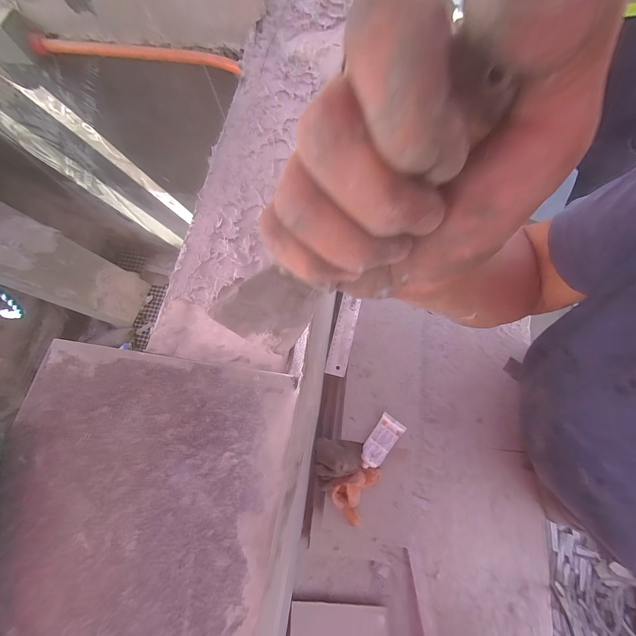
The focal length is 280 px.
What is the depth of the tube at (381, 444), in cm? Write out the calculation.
Edge pixels: (396, 420), (362, 466)
True size ≈ 10.1 cm
Size in pixels = √((396 − 362)² + (466 − 420)²) = 57 px
Depth = focal length × true size ÷ size in pixels = 280 × 10.1 ÷ 57 = 49.6 cm
